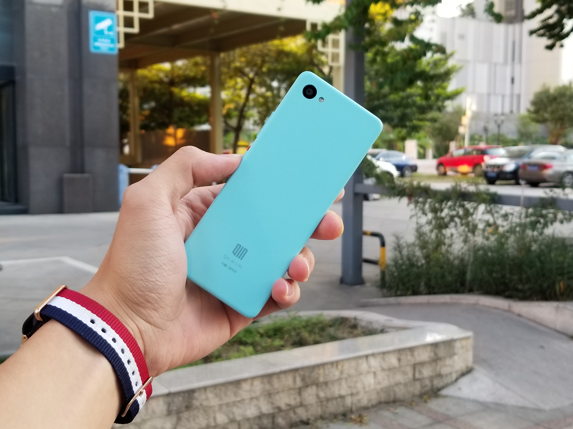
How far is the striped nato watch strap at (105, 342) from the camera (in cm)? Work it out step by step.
Opposite edges: (45, 302), (147, 399)
Actual size ≈ 7.3 cm
Size in pixels = √((147 - 45)² + (399 - 302)²) = 141 px
Focal length ≈ 430 px
Distance from the camera = focal length · actual size / size in pixels = 430 · 7.3 / 141 = 22.3 cm
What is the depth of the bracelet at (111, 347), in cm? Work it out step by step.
Opposite edges: (45, 303), (146, 400)
Actual size ≈ 7.2 cm
Size in pixels = √((146 - 45)² + (400 - 303)²) = 140 px
Distance from the camera = focal length · actual size / size in pixels = 430 · 7.2 / 140 = 22.1 cm
